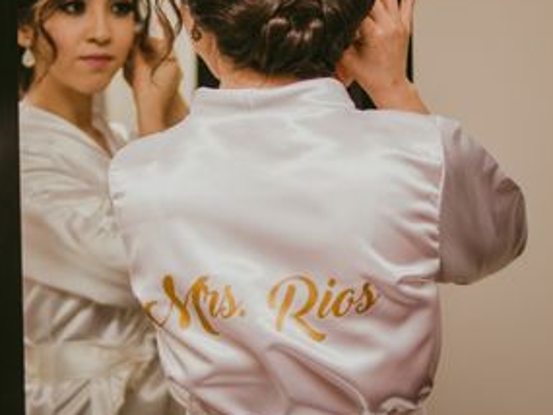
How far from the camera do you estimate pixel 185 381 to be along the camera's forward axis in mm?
1207

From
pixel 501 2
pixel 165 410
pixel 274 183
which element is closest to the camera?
pixel 274 183

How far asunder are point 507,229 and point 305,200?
0.76 feet

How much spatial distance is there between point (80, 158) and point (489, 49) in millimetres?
1025

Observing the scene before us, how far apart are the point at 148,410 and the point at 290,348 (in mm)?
277

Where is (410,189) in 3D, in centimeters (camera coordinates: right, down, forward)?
(13, -2, 114)

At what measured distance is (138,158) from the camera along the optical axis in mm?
1203

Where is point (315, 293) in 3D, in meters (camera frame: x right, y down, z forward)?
(0.04, 0.08, 1.15)

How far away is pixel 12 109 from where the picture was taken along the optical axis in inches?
49.8

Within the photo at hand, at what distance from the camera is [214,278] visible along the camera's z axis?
3.78 ft

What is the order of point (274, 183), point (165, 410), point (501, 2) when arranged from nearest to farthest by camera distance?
1. point (274, 183)
2. point (165, 410)
3. point (501, 2)

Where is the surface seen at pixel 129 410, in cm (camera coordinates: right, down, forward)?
(-16, 22, 134)

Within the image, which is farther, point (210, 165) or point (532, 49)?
point (532, 49)

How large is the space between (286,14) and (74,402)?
0.49 metres

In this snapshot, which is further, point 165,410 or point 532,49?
point 532,49

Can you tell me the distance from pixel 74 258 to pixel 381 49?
40 cm

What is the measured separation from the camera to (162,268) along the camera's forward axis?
1180mm

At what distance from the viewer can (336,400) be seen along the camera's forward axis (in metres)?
1.18

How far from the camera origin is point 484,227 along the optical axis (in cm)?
120

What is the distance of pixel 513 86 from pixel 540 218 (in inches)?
9.7

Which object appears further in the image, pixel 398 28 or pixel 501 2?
pixel 501 2

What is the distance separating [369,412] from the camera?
120 centimetres

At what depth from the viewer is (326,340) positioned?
3.80 ft
